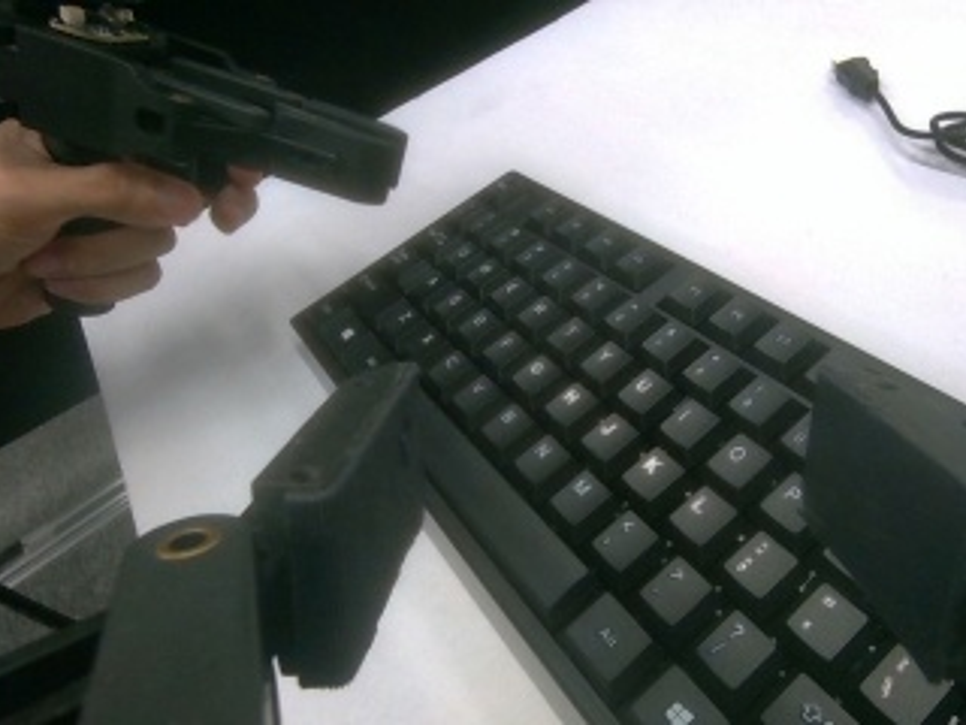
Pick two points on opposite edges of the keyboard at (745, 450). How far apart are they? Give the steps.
Real size ~ 12.6 cm
Edges: (515, 622), (871, 357)
Apparent size = sqrt((871 - 515)**2 + (622 - 357)**2) = 444 px
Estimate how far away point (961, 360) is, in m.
0.21
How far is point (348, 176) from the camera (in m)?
0.24
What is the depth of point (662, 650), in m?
0.15
